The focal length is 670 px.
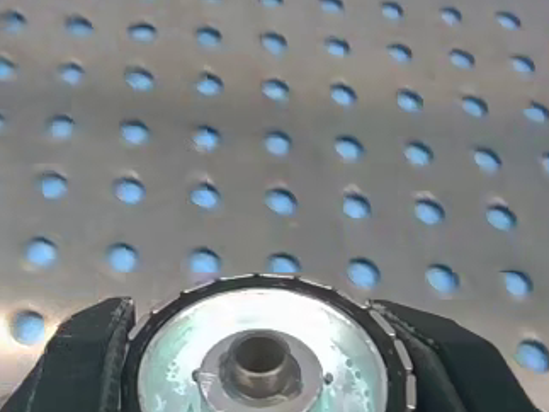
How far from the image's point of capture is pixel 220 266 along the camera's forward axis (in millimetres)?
148

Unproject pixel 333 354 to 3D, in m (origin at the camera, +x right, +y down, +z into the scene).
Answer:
(0.007, 0.019, 0.087)

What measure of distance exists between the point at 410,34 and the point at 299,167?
0.07 meters

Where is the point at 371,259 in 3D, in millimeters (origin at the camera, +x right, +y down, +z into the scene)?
(21, 12, 155)

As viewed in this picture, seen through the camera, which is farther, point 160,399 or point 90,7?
point 90,7

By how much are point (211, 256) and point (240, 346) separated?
6.9 centimetres

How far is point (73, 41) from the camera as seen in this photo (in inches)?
7.07

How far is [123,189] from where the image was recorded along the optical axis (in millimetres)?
154

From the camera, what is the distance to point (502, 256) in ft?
0.54

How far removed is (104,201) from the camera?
0.496 feet

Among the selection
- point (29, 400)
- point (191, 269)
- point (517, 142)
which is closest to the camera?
point (29, 400)

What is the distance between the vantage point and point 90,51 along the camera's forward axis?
0.18m

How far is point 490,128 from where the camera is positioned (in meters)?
0.19

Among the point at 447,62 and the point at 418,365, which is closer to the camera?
the point at 418,365

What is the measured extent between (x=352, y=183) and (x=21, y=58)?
92 mm

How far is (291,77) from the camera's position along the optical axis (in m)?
0.19

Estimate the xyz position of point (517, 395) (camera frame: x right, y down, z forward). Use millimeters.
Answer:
(25, 20, 73)

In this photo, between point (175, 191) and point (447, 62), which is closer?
point (175, 191)

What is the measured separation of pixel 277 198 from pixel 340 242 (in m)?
0.02

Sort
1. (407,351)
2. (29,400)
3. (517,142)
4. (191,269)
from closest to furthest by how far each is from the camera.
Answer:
(29,400) < (407,351) < (191,269) < (517,142)

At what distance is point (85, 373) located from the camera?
0.237 feet

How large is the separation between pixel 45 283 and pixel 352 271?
0.220 feet
